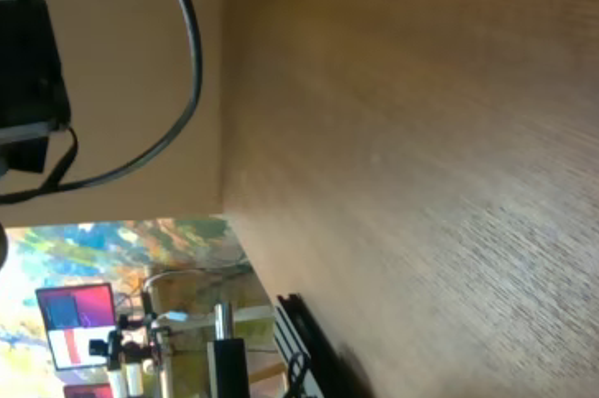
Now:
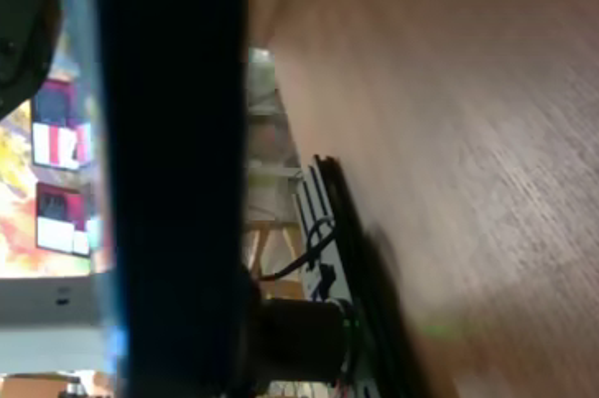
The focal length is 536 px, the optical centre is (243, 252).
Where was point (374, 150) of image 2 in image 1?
[321, 278]
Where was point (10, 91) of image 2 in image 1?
moved
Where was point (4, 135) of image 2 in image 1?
[25, 351]
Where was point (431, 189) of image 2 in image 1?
[371, 301]
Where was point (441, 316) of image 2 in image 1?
out of view
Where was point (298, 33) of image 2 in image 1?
[241, 194]
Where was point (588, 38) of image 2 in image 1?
[427, 149]
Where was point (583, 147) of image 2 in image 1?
[456, 235]
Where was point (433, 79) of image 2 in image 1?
[342, 208]
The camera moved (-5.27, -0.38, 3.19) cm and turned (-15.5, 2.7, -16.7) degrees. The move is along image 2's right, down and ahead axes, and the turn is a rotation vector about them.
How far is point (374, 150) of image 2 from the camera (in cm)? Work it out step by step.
Match in image 1: (321, 278)
Lens distortion: small
Corrected for the turn = (321, 278) rotated by (15.5, -2.7, 16.7) degrees = (307, 152)
Shift in x = 307 - 374 = -67 px
Pixels from centre = 307 - 243 = 64 px
Depth = (focal length * move right - pixels from centre * move ahead) / shift = (536 * (-5.27) - 64 * 3.19) / (-67) = (-2824.72 - 204.16) / (-67) = -3028.88 / (-67) = 45.2 cm
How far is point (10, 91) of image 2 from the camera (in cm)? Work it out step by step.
Match in image 1: it moved, so can't triangulate
Estimated depth ~ 22.1 cm
